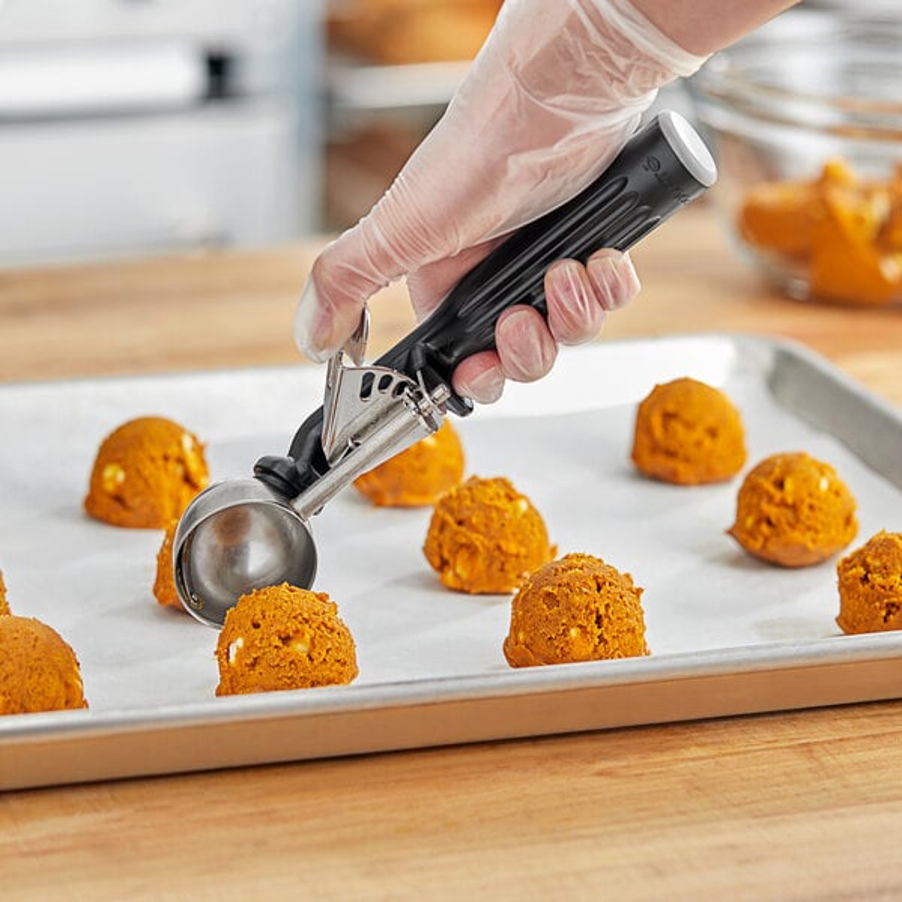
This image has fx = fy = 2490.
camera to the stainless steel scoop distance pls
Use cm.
The camera is 75.8 cm from the stainless steel scoop.

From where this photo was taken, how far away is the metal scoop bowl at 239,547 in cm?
The metal scoop bowl at 239,547 sits about 76.9 cm away.

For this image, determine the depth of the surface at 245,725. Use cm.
Roughly 67.1 cm from the viewpoint.

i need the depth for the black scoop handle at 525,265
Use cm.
Close to 75.1 cm.

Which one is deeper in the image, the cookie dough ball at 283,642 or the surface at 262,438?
That would be the surface at 262,438.

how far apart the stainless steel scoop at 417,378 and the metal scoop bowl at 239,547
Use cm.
Around 7.7 cm.

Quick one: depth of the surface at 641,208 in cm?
Estimated at 72.7 cm.

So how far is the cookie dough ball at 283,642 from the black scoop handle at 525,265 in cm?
About 13.8 cm apart.

